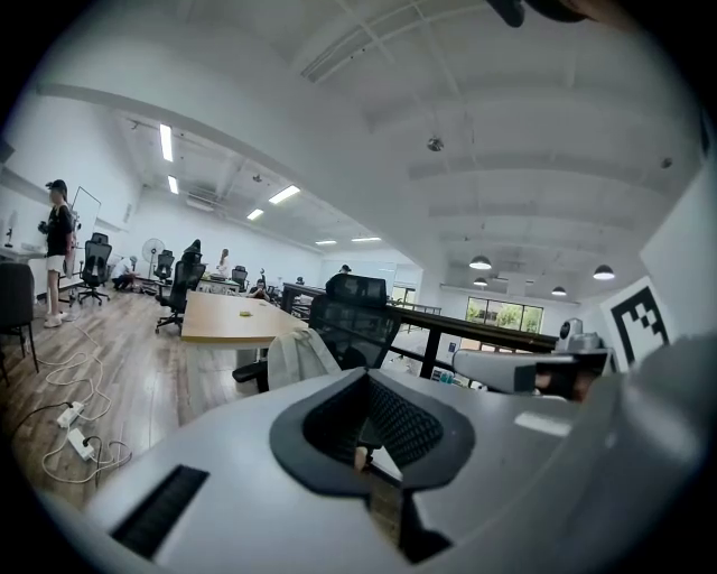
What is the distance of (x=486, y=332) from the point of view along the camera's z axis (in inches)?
25.59

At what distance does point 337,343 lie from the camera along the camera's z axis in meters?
0.882

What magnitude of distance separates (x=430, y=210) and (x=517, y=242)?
2.984 metres

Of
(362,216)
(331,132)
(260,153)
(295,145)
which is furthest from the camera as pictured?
(362,216)

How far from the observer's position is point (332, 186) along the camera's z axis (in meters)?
1.939

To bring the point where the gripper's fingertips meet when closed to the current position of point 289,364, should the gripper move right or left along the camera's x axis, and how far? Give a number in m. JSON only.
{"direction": "left", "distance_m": 0.279}

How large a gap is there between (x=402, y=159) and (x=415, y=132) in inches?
26.90

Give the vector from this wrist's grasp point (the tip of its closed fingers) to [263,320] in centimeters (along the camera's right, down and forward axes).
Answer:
(-67.9, 18.5, 95.6)

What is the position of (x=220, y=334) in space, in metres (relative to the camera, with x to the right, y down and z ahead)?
(-0.651, 0.227, 0.636)

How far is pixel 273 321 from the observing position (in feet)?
3.613

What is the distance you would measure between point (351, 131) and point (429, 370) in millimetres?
2912

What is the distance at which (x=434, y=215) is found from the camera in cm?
448.5

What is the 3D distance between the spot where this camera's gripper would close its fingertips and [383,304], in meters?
0.785

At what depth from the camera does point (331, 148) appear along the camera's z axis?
70.08 inches

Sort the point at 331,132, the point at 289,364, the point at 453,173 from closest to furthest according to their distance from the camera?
the point at 289,364 → the point at 331,132 → the point at 453,173

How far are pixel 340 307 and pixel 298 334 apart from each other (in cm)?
32.1

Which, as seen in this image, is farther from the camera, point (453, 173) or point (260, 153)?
point (453, 173)

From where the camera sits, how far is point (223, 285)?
265.0cm

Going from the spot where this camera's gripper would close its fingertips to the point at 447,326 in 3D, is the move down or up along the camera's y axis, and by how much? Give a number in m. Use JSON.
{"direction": "down", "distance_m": 0.149}

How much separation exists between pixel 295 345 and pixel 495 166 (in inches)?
158.37

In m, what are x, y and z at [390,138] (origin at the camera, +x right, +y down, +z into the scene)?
(0.505, -2.536, 2.358)

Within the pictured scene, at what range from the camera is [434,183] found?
3.284 m

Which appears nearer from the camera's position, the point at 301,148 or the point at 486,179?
the point at 301,148

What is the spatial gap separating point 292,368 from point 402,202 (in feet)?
11.828

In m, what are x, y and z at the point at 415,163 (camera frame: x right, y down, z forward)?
(1.068, -2.428, 2.848)

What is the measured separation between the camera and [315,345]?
70.7 cm

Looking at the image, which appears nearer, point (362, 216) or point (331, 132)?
point (331, 132)
